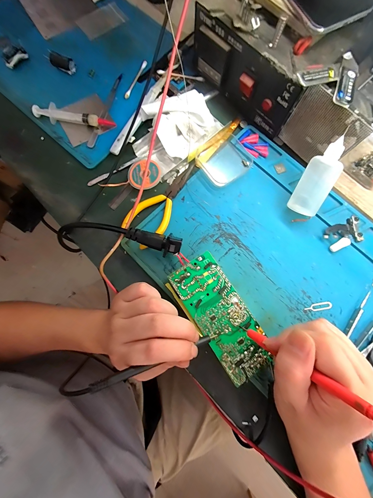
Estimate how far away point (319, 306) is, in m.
0.253
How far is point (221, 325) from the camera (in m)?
0.230
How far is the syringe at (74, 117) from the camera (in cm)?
29.4
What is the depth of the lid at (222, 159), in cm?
29.0
